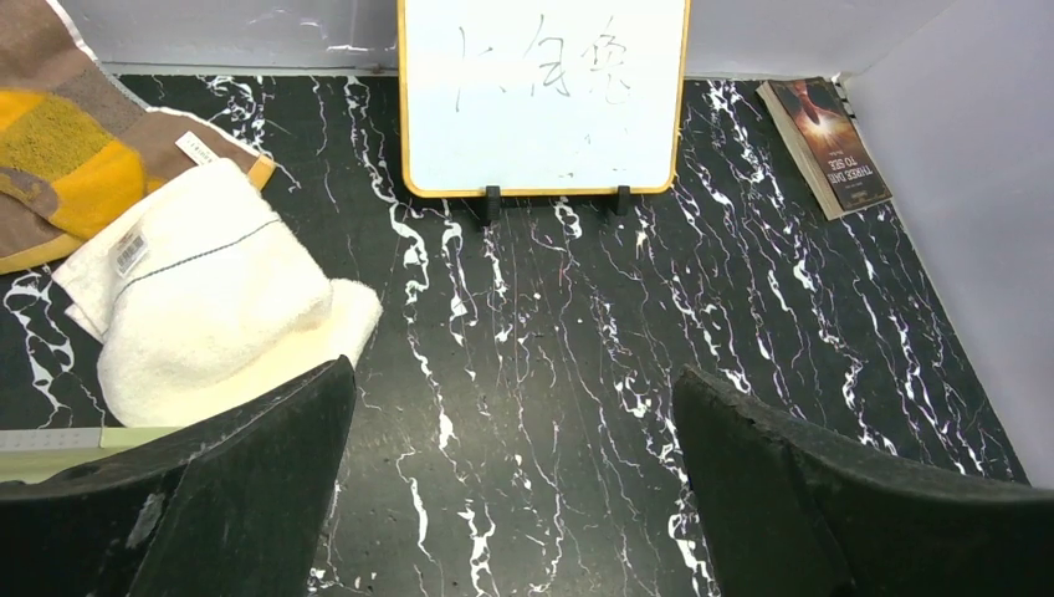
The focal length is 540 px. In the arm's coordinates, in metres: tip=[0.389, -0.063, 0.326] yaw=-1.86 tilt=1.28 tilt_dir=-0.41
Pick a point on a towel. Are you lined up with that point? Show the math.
Towel: at (214, 310)
Spot straight below the gripper: (370, 466)
Offset right in the picture ~ -0.122 m
Offset up in the picture ~ 0.093 m
Picture right, in the arm's axes = (cos(yaw), sin(yaw)) = (cos(-1.86), sin(-1.86)) = (-0.285, -0.958)
Picture up, in the arm's axes = (-sin(yaw), cos(yaw)) = (0.958, -0.285)
Move = offset right * picture right + offset up * picture up = -0.122 * (-0.285, -0.958) + 0.093 * (0.958, -0.285) = (0.124, 0.090) m
Target = tip + move = (0.389, -0.063) + (0.124, 0.090) = (0.513, 0.027) m
Length of the move = sqrt(0.124**2 + 0.090**2) = 0.153 m
Lined up (within 0.02 m)? 0.153 >= 0.02, so no
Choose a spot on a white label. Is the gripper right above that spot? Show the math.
White label: at (129, 249)
Spot straight below the gripper: (370, 466)
Offset right in the picture ~ -0.184 m
Offset up in the picture ~ 0.133 m
Picture right, in the arm's axes = (cos(yaw), sin(yaw)) = (cos(-1.86), sin(-1.86)) = (-0.285, -0.958)
Picture up, in the arm's axes = (-sin(yaw), cos(yaw)) = (0.958, -0.285)
Move = offset right * picture right + offset up * picture up = -0.184 * (-0.285, -0.958) + 0.133 * (0.958, -0.285) = (0.180, 0.138) m
Target = tip + move = (0.389, -0.063) + (0.180, 0.138) = (0.569, 0.075) m
Length of the move = sqrt(0.180**2 + 0.138**2) = 0.227 m
Lined up (within 0.02 m)? 0.227 >= 0.02, so no
